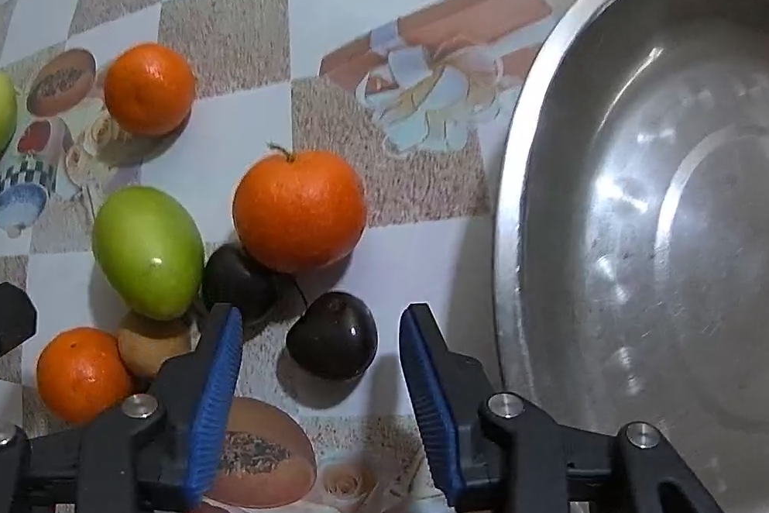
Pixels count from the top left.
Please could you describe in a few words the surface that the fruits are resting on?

A checked, printed tablecloth

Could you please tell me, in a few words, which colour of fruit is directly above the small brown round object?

A green fruit

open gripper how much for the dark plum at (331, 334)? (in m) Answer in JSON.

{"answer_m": 0.025}

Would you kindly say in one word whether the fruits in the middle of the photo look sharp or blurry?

Sharp

